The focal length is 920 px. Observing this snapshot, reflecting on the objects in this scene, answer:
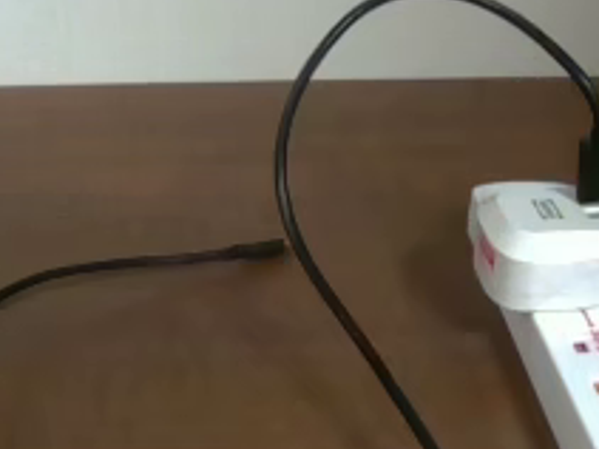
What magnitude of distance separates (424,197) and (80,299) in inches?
7.63

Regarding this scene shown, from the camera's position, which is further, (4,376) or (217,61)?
(217,61)

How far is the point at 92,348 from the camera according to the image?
383 mm

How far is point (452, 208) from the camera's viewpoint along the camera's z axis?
1.609 feet

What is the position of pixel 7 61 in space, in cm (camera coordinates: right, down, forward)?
(-19.5, -10.9, 59.6)

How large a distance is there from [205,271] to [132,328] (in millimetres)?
52

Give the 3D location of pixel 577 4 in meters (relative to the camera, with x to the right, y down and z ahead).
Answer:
(0.184, -0.147, 0.623)

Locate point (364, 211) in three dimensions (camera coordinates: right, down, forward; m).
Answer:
(0.033, -0.007, 0.484)

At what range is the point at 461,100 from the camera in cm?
60.9

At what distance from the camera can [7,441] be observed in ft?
1.105

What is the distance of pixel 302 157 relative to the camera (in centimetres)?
53.5

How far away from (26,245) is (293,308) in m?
0.138

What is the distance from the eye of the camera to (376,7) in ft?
1.993

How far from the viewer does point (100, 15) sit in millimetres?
588

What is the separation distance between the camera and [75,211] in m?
0.473

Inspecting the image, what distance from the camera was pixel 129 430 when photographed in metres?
0.344

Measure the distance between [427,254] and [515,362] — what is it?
0.273ft

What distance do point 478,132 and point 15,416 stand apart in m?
0.338

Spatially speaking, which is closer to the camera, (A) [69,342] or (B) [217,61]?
(A) [69,342]

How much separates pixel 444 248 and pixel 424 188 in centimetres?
5.8
